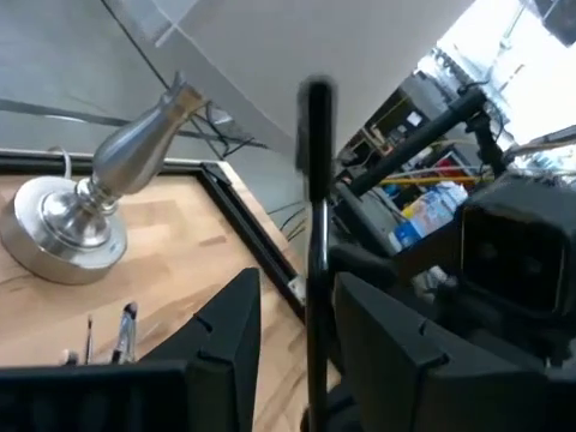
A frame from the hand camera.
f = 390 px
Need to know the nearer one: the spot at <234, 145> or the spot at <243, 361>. The spot at <243, 361>
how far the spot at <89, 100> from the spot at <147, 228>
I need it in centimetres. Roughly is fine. 227cm
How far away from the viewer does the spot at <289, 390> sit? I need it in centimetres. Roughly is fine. 56cm
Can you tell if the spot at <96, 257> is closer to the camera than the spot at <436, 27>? No
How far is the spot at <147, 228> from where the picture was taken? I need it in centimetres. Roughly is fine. 55cm
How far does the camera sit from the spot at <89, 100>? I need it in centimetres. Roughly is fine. 240cm
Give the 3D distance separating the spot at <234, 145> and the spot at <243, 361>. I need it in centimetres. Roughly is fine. 357cm
